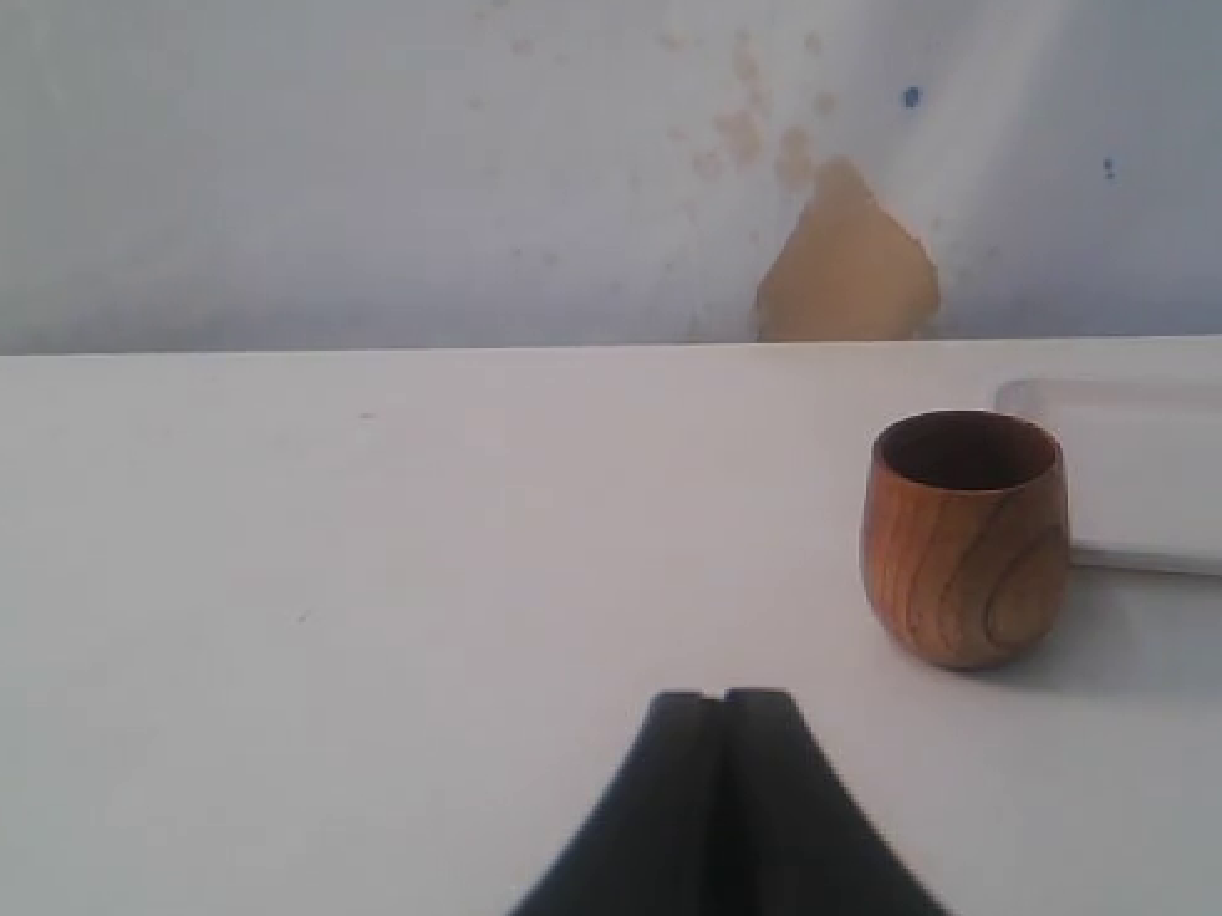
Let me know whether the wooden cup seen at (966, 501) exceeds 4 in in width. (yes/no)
No
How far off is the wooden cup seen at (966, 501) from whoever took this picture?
The wooden cup seen at (966, 501) lies at roughly 40 cm from the camera.
